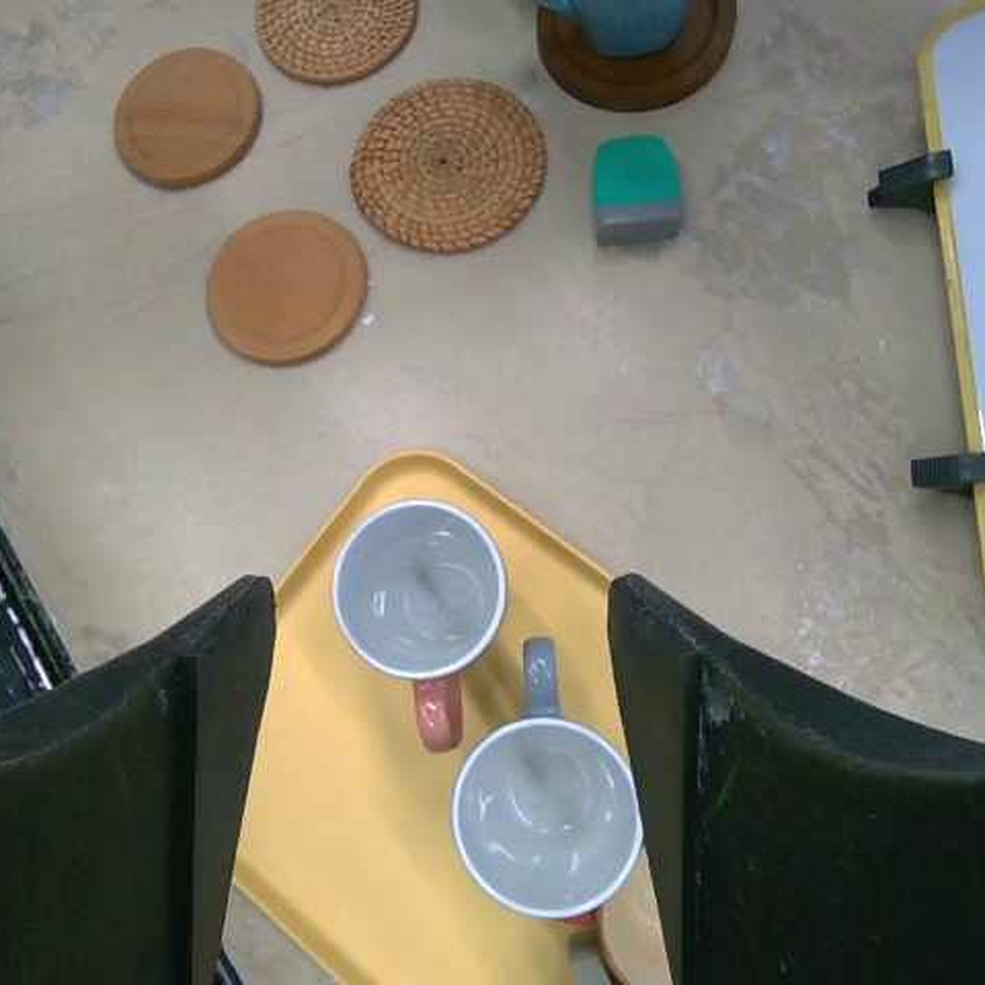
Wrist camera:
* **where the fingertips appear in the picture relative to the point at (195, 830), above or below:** above
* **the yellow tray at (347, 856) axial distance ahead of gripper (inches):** 1
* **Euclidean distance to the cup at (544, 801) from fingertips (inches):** 10
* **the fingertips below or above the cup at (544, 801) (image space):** above
